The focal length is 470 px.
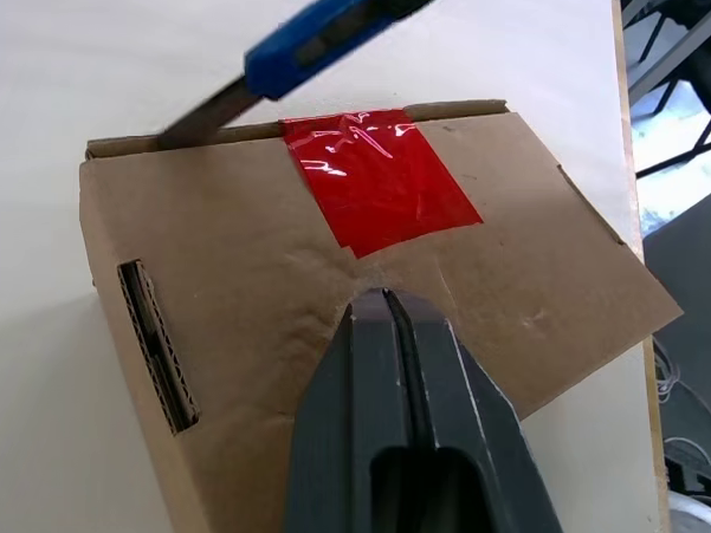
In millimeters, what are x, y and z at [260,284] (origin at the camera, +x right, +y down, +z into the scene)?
(-20, 4, 98)

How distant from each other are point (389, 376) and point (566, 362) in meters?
0.06

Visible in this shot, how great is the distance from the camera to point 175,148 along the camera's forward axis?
0.371ft

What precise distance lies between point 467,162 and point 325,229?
0.06 m

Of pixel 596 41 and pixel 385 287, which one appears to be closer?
pixel 385 287

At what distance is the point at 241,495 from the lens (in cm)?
7.5

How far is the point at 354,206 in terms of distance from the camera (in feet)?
0.39

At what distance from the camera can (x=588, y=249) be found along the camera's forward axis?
0.450ft

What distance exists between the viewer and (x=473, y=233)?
127mm

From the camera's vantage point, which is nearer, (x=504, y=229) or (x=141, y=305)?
(x=141, y=305)

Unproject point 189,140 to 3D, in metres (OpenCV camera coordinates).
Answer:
(-0.040, -0.031, 0.114)

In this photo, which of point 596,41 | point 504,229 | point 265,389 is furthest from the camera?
point 596,41

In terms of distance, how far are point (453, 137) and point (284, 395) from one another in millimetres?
99

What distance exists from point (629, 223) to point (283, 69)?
8.38 inches

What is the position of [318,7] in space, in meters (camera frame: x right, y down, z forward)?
(-0.007, -0.053, 0.095)

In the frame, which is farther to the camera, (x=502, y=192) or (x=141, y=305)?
(x=502, y=192)

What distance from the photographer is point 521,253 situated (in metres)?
0.13

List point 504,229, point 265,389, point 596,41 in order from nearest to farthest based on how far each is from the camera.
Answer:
1. point 265,389
2. point 504,229
3. point 596,41

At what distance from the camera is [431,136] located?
145 mm

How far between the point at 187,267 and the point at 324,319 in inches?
1.19

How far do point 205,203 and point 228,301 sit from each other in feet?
0.08

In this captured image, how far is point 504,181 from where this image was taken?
0.471 ft

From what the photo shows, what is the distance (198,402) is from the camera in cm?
8.2
